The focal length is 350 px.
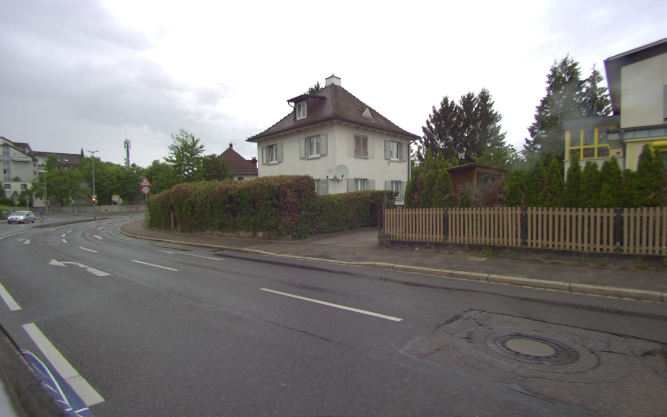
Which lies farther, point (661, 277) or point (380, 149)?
point (380, 149)

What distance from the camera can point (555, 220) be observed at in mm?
8761

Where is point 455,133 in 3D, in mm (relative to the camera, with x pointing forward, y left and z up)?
(46065, -16882, 9552)

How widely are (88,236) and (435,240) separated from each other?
24.8m

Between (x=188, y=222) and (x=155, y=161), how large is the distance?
36311 millimetres

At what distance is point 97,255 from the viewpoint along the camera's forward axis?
12.6m

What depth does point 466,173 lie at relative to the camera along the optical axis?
36.6 feet

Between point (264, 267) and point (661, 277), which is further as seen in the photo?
point (264, 267)

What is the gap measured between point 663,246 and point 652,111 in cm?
1042

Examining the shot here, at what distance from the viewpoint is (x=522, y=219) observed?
345 inches

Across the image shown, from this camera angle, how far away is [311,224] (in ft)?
48.0

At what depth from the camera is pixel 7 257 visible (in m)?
12.5

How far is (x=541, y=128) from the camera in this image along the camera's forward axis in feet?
123

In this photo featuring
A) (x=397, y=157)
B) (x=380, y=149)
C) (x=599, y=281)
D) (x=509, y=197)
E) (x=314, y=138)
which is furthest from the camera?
(x=397, y=157)

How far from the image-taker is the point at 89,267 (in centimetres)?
987

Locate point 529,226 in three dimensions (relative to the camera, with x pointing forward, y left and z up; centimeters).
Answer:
(887, -516, -46)

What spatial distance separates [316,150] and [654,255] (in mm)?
17153

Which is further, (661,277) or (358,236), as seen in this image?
(358,236)

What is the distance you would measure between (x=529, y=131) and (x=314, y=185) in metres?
33.6

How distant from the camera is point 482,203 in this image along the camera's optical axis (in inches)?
398

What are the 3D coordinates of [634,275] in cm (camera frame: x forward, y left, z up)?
(658, -580, -126)

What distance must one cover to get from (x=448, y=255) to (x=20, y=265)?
1248cm

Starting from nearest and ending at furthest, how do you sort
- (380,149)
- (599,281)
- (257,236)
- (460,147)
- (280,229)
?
(599,281), (280,229), (257,236), (380,149), (460,147)
